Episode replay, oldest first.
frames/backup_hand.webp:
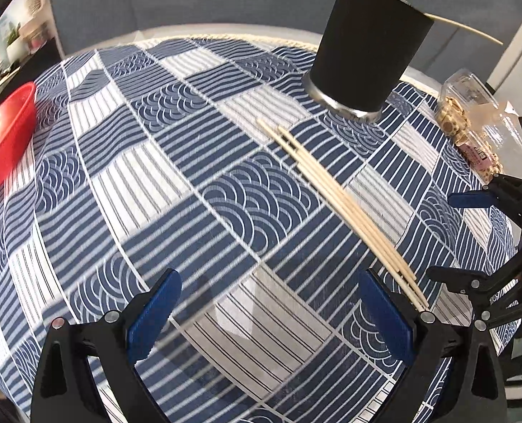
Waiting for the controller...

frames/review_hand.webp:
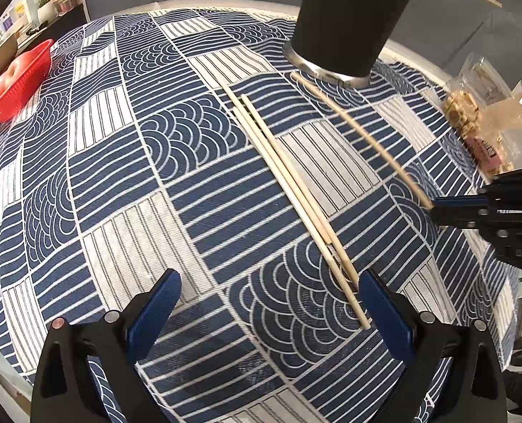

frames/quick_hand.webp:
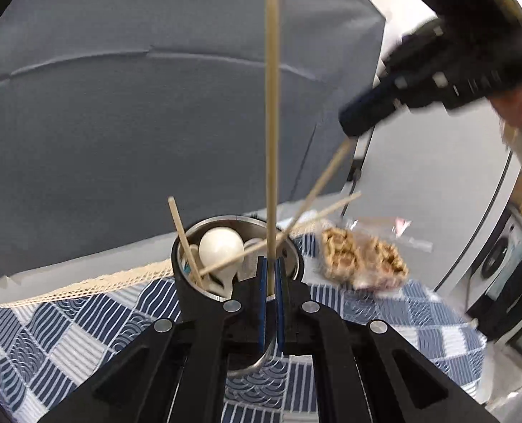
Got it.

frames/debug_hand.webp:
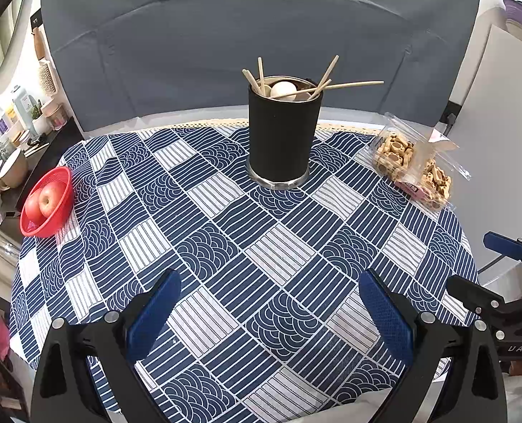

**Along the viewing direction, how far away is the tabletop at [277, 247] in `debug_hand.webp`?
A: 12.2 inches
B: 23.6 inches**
A

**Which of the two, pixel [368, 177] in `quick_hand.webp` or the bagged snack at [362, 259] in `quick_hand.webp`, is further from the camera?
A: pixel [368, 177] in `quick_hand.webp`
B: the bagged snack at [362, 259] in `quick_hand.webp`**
A

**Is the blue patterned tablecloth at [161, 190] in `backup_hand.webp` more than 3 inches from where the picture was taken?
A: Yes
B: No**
A

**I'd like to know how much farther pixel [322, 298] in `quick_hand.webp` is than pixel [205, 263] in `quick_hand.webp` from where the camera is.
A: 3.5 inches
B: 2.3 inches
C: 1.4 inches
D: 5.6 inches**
D

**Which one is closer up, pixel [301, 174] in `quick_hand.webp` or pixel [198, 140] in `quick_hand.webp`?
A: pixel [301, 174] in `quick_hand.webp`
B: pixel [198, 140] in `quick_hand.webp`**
B

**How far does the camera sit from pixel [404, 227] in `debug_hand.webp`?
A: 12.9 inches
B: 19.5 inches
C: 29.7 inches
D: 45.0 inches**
A

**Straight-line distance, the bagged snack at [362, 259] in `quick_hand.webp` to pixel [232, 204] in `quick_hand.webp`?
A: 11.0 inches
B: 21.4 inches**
A

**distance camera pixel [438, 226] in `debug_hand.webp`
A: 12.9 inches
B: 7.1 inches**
A

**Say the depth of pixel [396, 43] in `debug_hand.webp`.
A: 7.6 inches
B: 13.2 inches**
B

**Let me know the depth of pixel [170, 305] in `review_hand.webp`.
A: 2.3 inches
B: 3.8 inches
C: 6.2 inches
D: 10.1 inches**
B

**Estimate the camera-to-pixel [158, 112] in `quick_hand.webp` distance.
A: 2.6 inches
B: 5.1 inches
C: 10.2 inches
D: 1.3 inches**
C

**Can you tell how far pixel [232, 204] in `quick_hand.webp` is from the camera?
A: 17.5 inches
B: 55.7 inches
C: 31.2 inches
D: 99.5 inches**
A

